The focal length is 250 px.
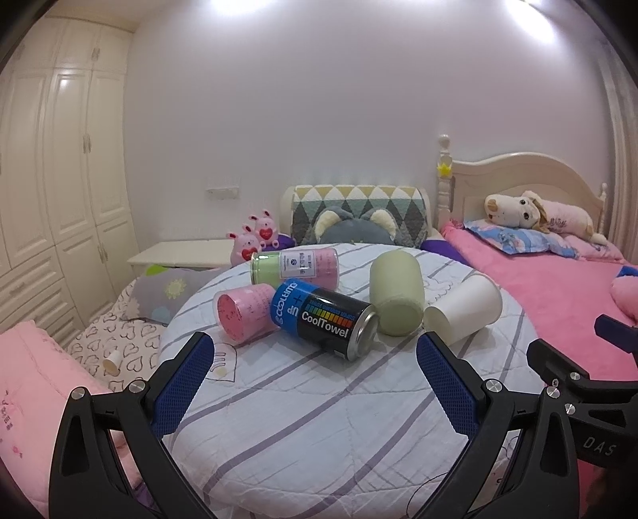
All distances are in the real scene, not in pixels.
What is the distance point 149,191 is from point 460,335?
6.480 ft

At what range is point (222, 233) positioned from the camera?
4.996ft

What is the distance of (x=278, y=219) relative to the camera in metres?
1.290

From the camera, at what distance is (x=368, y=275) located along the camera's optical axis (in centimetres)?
43.5

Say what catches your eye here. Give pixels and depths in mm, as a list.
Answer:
- pink canister (244, 313): 252 mm

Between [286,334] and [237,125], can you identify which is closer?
[286,334]

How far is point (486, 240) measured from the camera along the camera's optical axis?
95.6 centimetres

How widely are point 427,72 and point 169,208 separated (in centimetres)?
186.1

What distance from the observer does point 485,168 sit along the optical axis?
1.054 metres

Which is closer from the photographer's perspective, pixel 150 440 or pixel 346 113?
pixel 150 440

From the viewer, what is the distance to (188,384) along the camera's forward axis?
0.080 meters

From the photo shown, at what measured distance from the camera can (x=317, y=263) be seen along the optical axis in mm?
363

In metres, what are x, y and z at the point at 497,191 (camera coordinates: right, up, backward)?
(1.067, 0.414, -1.086)

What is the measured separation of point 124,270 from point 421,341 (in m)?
2.115

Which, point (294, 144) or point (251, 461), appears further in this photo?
point (294, 144)

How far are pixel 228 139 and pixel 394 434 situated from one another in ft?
4.994

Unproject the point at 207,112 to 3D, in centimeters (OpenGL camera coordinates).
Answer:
(-65.5, 92.3, -121.0)

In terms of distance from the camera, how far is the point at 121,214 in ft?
4.905
